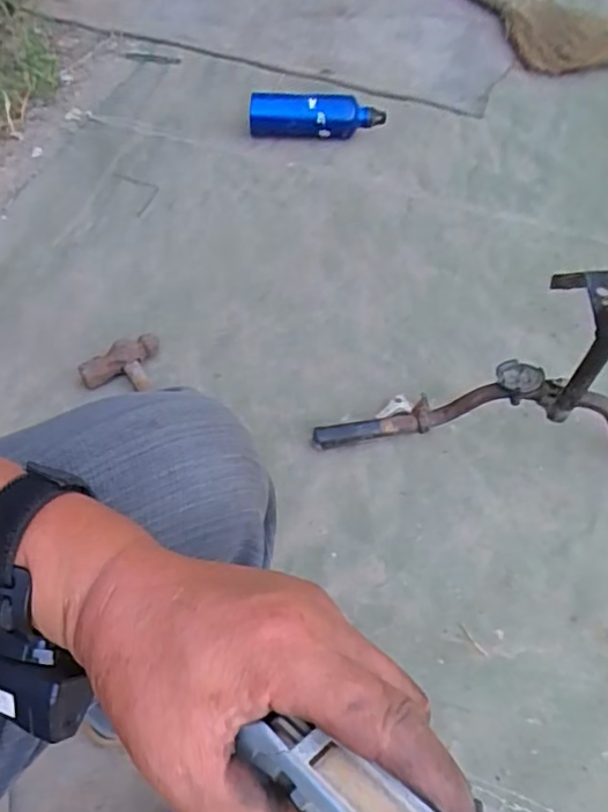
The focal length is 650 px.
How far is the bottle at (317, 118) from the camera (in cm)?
112.1
